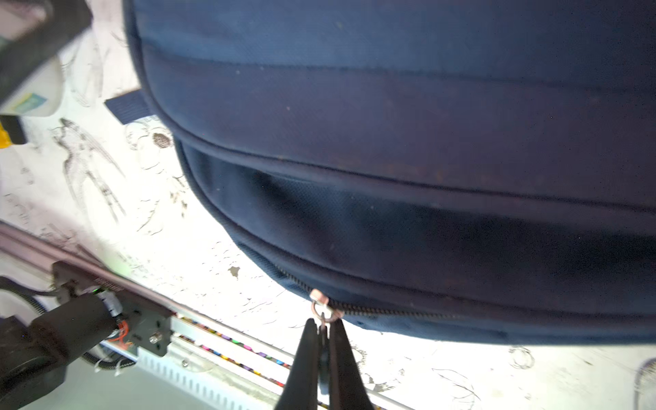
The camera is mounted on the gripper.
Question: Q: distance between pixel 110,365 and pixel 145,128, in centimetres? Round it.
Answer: 35 cm

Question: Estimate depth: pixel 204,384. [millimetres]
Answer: 311 mm

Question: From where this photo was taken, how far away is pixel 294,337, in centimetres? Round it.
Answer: 26 cm

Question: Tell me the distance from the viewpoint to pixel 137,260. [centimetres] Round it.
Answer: 30 cm

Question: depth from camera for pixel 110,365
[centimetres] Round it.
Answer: 35 cm

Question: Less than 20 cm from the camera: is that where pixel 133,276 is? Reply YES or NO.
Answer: NO

